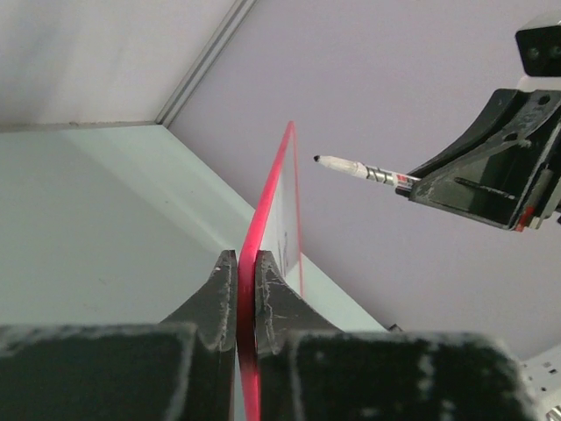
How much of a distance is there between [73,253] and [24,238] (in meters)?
0.049

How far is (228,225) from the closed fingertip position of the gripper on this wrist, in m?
0.559

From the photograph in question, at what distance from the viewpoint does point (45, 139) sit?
0.512 meters

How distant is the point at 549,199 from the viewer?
11.20 inches

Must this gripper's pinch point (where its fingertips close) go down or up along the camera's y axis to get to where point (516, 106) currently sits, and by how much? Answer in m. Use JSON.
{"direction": "up", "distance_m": 0.099}

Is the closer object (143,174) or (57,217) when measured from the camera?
(57,217)

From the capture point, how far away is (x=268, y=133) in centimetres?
84.2

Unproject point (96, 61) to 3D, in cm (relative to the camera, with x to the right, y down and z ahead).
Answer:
(-28.1, -22.7, 55.4)

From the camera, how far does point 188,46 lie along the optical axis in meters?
0.744

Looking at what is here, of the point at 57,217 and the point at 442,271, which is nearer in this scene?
the point at 57,217

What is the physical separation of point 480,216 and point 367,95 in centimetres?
54.8

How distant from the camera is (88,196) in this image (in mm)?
485

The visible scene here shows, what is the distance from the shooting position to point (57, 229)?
40.6 cm

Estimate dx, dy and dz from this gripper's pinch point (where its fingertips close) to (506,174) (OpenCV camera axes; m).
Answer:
(0.180, -0.046, 0.144)

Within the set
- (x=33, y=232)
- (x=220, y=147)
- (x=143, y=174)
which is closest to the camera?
(x=33, y=232)

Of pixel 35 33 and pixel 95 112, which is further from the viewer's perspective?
pixel 95 112

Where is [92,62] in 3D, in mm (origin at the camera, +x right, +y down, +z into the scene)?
(-284, -223, 547)

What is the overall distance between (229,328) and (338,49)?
795mm

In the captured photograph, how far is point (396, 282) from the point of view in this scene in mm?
867

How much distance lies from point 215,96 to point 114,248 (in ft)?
1.662

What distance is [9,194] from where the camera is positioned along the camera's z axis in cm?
39.5

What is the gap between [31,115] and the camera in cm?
52.2

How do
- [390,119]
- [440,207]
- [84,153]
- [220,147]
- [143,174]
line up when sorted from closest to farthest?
[440,207] → [84,153] → [143,174] → [390,119] → [220,147]

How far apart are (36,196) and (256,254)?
40.0cm

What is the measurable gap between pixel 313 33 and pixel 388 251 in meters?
0.490

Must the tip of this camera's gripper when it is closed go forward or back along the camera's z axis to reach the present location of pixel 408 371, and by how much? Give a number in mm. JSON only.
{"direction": "back", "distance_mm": 115}

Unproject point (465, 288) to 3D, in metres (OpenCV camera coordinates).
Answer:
(0.398, 0.169, 0.841)
